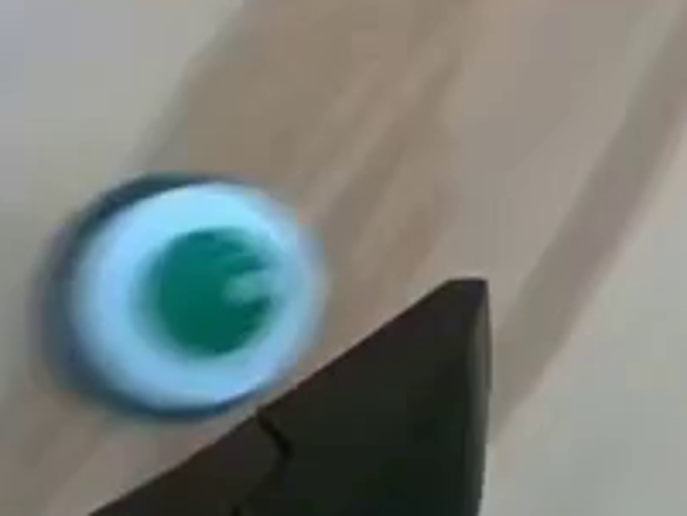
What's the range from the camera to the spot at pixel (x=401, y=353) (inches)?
3.5
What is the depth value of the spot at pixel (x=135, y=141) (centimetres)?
24.2
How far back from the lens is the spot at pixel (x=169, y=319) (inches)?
9.1
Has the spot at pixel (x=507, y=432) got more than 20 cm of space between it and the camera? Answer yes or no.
Yes
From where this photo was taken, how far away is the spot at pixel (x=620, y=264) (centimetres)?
27.5
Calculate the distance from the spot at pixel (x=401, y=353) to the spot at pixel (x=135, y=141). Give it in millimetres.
164
